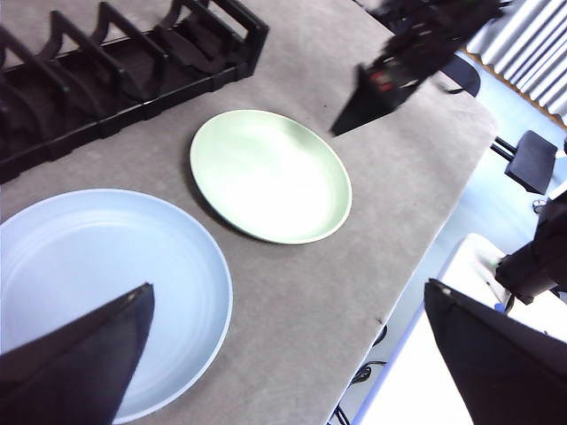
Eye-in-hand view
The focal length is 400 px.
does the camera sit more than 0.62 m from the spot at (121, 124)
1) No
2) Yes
1
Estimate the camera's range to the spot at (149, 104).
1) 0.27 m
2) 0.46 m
2
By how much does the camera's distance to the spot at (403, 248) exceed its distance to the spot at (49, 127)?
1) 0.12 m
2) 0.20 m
1
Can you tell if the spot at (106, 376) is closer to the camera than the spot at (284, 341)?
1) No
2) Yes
2
